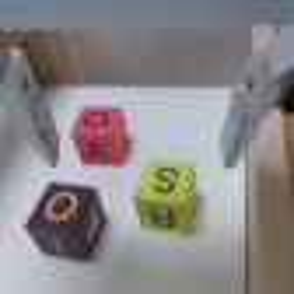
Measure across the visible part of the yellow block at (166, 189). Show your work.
Physical size ~ 4.1 cm
Opposite edges: (161, 226), (171, 163)
Size in pixels = sqrt((171 - 161)**2 + (226 - 163)**2) = 64 px
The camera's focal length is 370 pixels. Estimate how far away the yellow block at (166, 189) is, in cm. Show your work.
Depth = focal length * physical size / size in pixels = 370 * 4.1 / 64 = 23.7 cm
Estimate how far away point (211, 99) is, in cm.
34.6
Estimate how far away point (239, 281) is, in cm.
22.0
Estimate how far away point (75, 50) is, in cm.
38.5
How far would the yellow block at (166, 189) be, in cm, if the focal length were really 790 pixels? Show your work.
Depth = focal length * physical size / size in pixels = 790 * 4.1 / 64 = 50.6 cm
